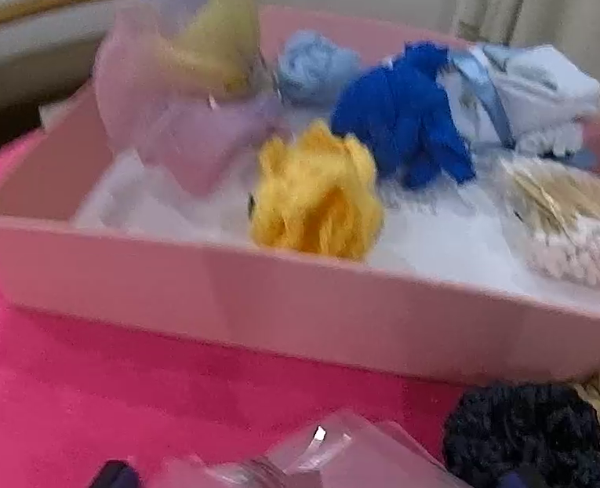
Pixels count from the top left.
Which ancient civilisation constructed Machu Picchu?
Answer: The Inca civilisation
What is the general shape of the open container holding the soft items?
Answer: The container appears to be rectangular, with low sides.
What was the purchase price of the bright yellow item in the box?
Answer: The price of the yellow item cannot be determined from the photo.
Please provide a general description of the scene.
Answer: A shallow pink box rests on a bright pink surface and holds an assortment of soft, colourful items, including yellow, royal blue, light blue and sheer pastel pieces. A dark, textured item lies outside the box near the lower right, and clear plastic is visible in the foreground.
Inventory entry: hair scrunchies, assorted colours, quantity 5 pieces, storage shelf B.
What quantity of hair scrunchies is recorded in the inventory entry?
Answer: 5 pieces
The navy scrunchie at [535, 442] — depth? Roughly is fine.
Answer: 11 cm from the camera.
Not the pixel distance, the real one: how far is the navy scrunchie at [535, 442] from the point at [1, 418]? Roughly is fine.
Answer: Best guess: 16 cm.
